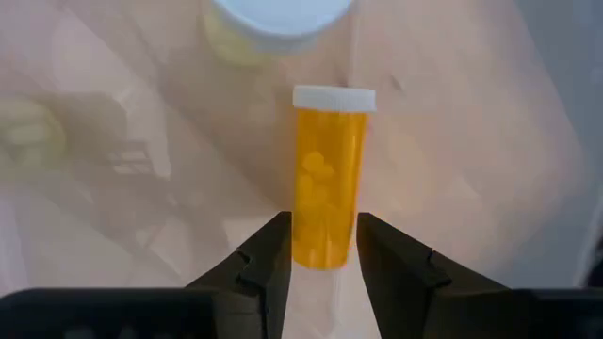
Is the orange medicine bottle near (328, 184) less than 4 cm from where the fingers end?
yes

